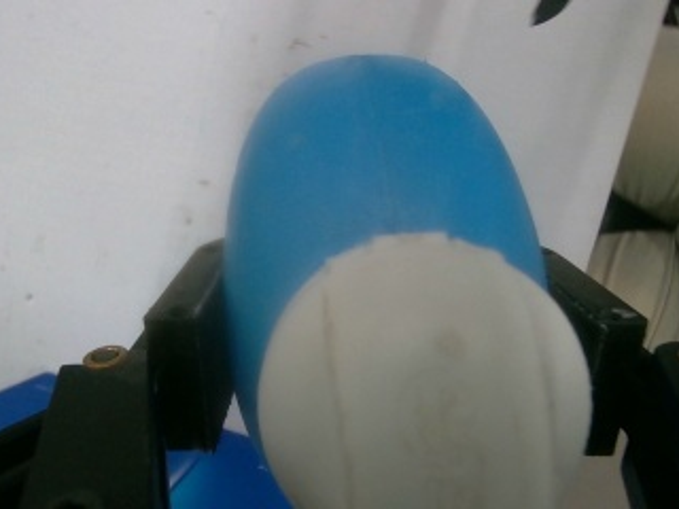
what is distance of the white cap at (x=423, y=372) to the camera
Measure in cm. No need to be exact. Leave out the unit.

6

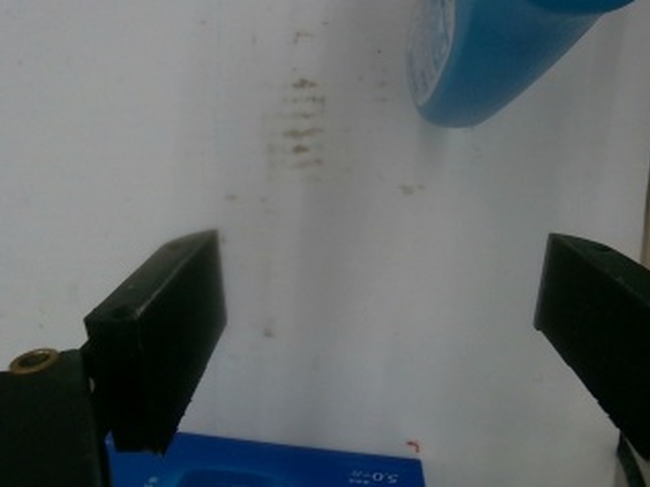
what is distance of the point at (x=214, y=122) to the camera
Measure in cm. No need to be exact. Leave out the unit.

32

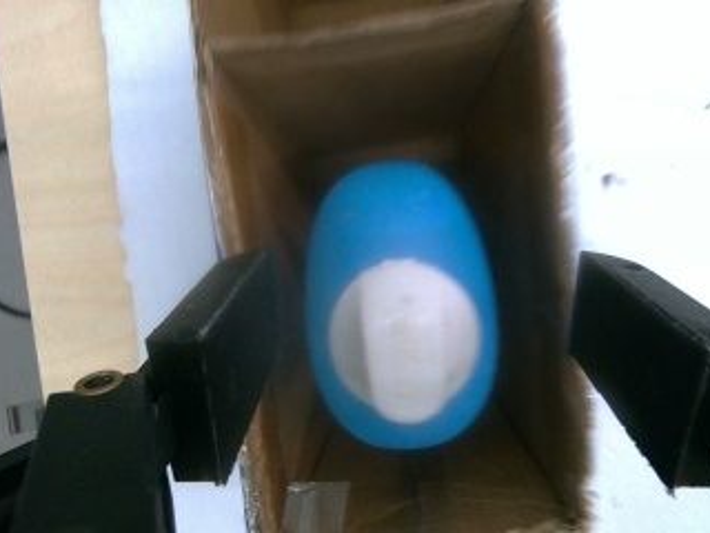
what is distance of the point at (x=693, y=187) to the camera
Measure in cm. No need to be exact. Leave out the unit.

28

